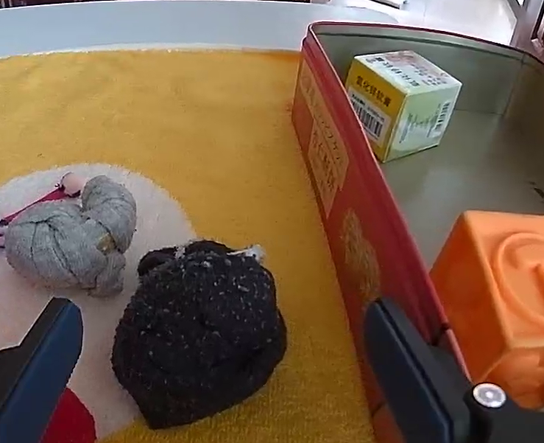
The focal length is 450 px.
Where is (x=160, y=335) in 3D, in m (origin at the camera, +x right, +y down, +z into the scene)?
(-0.029, 0.031, 0.117)

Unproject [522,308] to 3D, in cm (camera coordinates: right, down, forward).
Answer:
(7.3, 2.6, 11.6)

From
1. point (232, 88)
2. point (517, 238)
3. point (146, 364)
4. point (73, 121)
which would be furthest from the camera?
point (232, 88)

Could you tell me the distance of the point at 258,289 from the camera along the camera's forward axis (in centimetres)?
12.6

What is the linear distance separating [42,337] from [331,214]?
5.31 inches

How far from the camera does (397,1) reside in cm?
254.8

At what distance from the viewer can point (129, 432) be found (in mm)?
132

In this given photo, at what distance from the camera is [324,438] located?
13.8 centimetres

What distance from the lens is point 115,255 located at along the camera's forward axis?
6.45 inches

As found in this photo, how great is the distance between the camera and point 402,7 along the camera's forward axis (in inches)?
101.77

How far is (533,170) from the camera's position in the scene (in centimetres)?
26.0

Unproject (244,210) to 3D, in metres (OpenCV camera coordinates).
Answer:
(-0.013, -0.005, 0.213)

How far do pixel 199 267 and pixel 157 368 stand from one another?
0.031 metres

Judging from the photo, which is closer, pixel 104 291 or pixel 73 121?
pixel 104 291

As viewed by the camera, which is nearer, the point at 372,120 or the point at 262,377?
the point at 262,377

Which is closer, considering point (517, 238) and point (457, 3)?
point (517, 238)

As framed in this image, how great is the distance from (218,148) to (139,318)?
14.1 centimetres

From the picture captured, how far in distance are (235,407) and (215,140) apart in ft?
0.501

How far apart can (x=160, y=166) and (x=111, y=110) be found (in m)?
0.067

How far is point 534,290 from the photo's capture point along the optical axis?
124 millimetres

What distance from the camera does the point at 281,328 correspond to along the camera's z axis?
0.129 meters

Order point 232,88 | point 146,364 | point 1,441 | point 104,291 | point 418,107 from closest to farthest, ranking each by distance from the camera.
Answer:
point 1,441, point 146,364, point 104,291, point 418,107, point 232,88

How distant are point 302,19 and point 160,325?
37.6 cm
